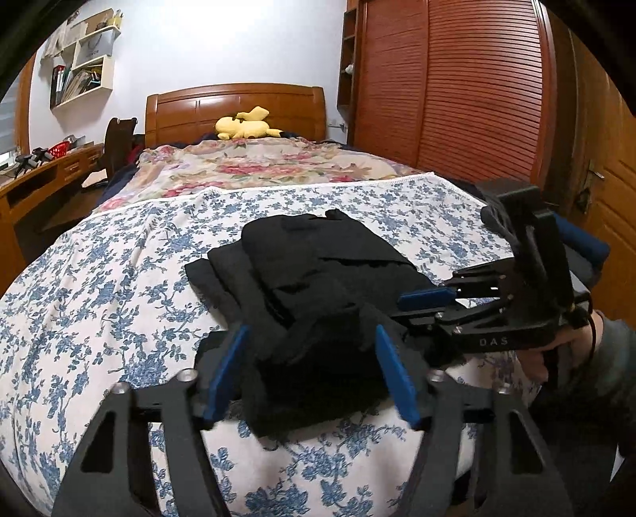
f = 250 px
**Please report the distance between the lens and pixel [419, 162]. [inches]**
43.2 inches

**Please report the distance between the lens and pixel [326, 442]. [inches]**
6.0 inches

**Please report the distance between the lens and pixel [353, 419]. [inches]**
6.6 inches

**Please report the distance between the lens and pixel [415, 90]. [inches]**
37.7 inches

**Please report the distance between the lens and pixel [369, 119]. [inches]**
55.1 inches

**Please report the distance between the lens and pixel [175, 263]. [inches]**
14.0 inches

